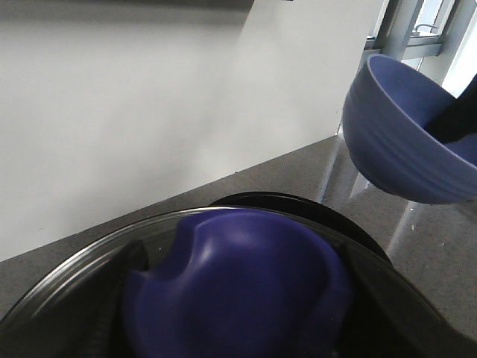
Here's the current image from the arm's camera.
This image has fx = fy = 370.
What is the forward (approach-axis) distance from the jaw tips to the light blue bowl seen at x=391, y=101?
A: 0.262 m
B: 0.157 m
B
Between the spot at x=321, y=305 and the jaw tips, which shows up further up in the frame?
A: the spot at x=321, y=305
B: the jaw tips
B
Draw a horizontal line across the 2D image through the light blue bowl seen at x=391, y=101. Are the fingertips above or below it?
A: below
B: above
A
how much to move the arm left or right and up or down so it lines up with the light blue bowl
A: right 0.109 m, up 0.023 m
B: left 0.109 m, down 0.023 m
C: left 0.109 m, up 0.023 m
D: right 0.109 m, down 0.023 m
A
